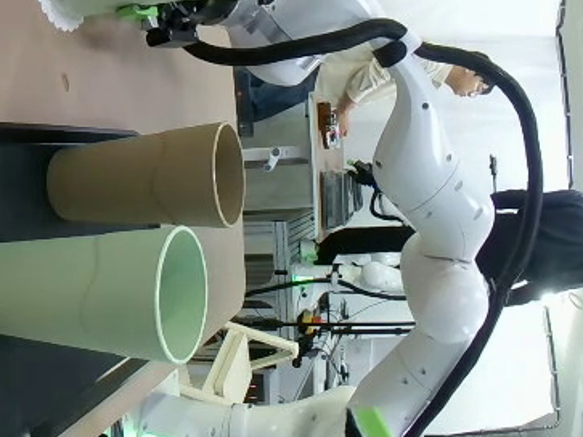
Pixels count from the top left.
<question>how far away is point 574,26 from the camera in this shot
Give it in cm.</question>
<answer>387.8</answer>
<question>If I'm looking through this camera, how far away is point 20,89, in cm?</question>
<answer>42.7</answer>
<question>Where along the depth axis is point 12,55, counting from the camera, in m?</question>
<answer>0.415</answer>
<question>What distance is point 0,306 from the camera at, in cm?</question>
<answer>33.0</answer>
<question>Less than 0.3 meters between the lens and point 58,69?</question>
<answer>No.</answer>
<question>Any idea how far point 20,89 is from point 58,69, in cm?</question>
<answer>7.2</answer>
